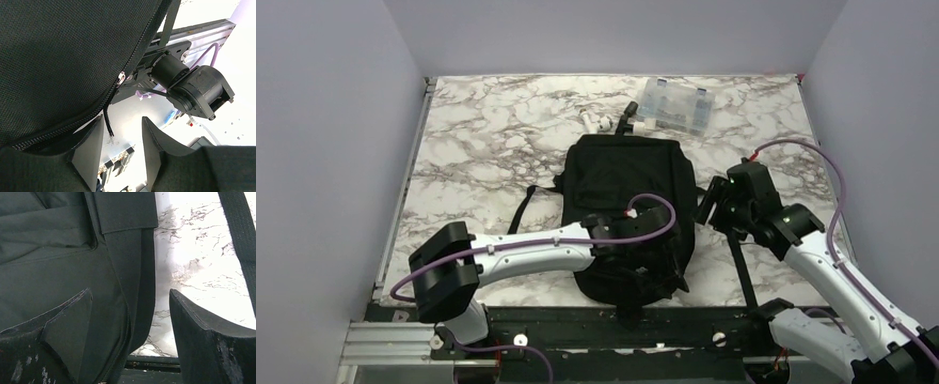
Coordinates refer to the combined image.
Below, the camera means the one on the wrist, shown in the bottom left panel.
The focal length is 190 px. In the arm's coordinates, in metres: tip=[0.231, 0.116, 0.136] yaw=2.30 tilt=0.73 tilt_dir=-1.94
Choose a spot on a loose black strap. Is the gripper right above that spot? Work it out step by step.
Loose black strap: at (243, 239)
Spot straight below the gripper: (167, 263)
Error right in the picture ≈ 0.088 m
Error up in the picture ≈ 0.034 m
Picture right, in the arm's axes = (cos(yaw), sin(yaw)) = (cos(2.30), sin(2.30)) = (-0.666, 0.746)
Picture up, in the arm's axes = (-sin(yaw), cos(yaw)) = (-0.746, -0.666)
Move = error right × picture right + error up × picture up = 0.088 × (-0.666, 0.746) + 0.034 × (-0.746, -0.666) = (-0.084, 0.043) m
Target = tip + move = (0.231, 0.116) + (-0.084, 0.043) = (0.147, 0.159) m
Distance to move = √((-0.084)² + 0.043²) = 0.094 m
Lined up (within 0.02 m)? 0.094 ≥ 0.02, so no
